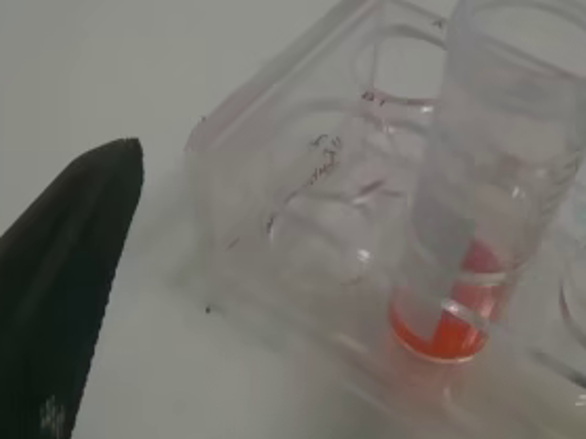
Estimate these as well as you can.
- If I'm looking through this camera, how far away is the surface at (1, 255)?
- 10.0 cm.
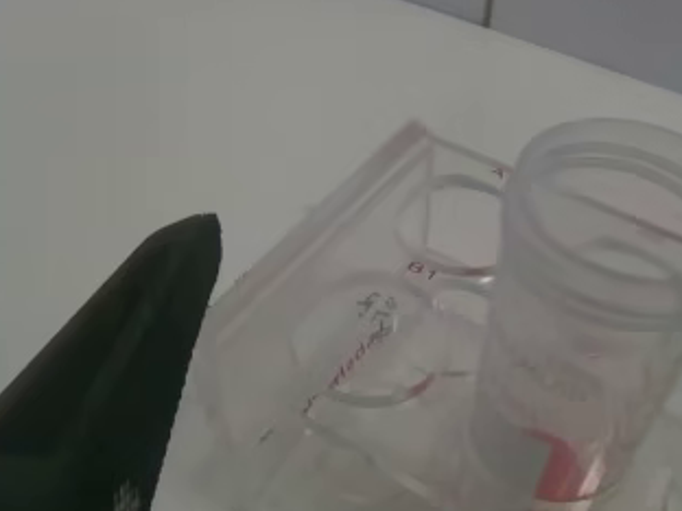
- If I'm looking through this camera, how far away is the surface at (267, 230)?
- 25.5 cm.
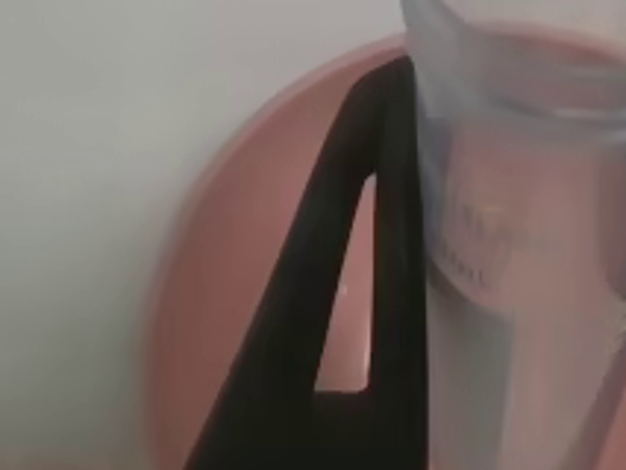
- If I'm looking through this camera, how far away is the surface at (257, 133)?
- 22.1 cm.
